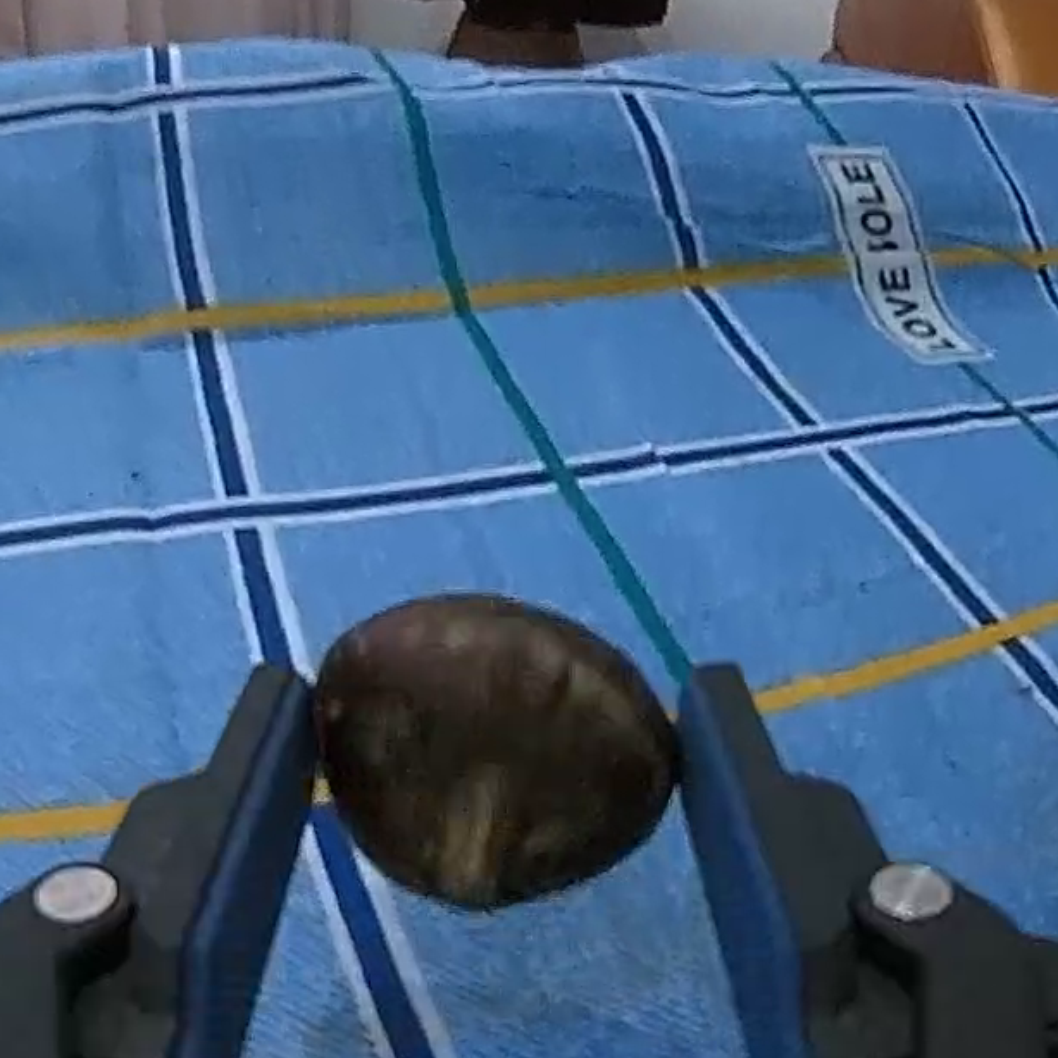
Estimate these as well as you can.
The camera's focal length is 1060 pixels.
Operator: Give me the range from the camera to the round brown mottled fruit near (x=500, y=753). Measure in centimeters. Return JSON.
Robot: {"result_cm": 10.1}
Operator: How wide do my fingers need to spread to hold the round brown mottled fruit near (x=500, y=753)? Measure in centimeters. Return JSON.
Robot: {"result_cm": 3.6}
